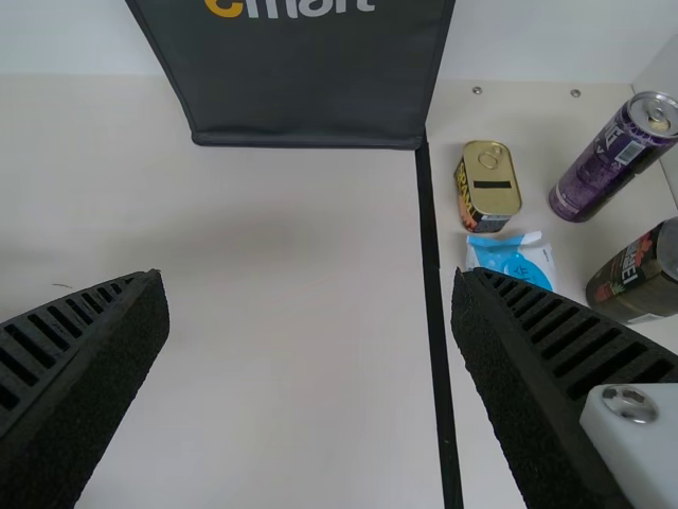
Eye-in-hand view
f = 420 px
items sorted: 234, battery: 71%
What's the distance from my viewpoint to the purple can @ 605,164? (in centimeters) Round it. Leave out the unit. 41
How far does the purple can @ 605,164 sit from the blue packet @ 511,259? (in centimeters) Round it. Leave out the unit. 13
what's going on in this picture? a gripper with two black fingers is over a white surface, with a few cans, a jar-like container and a blue and white packet off to the right and a dark emart panel at the top.
How far off is the blue packet @ 511,259 from whoever took this picture? (in centimeters) Round it. Leave out the unit. 42
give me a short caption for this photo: gripper above a white table with groceries
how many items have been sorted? 234 items have been sorted.
